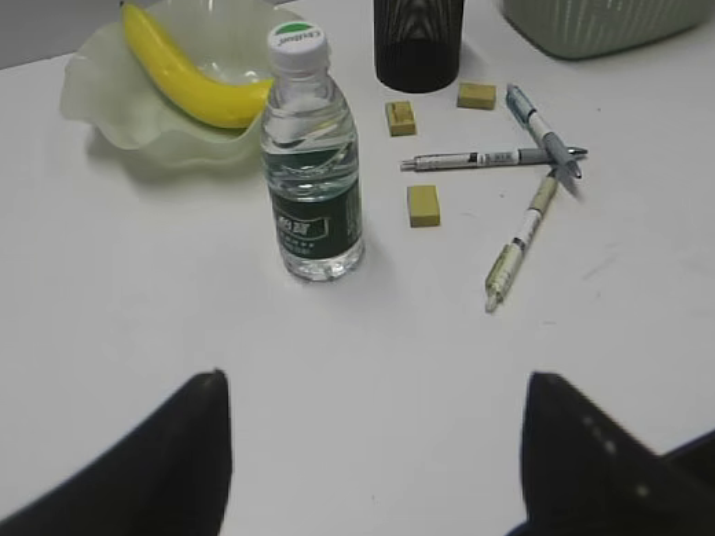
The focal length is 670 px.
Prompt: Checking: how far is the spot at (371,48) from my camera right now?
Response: The depth is 64.4 cm.

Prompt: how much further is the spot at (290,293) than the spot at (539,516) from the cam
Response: The spot at (290,293) sits 34.1 cm further back.

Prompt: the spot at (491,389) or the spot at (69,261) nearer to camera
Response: Going with the spot at (491,389).

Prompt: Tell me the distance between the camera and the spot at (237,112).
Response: Roughly 54.1 cm.

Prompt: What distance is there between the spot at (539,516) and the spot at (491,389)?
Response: Roughly 29.4 cm in a straight line.

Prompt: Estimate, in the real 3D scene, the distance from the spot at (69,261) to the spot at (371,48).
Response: Roughly 34.2 cm in a straight line.

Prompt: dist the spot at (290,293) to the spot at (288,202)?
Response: Looks like 7.6 cm.

